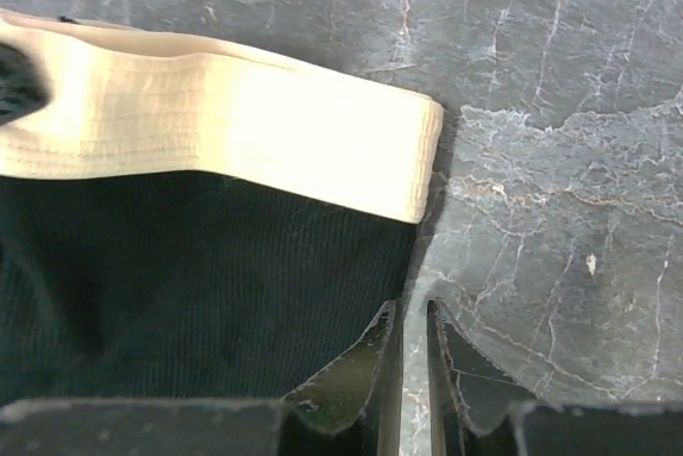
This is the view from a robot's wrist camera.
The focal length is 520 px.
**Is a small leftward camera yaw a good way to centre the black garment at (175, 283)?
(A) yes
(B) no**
(A) yes

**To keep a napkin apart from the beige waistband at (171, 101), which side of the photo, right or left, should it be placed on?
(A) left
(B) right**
(B) right

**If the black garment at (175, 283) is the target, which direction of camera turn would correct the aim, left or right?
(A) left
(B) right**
(A) left

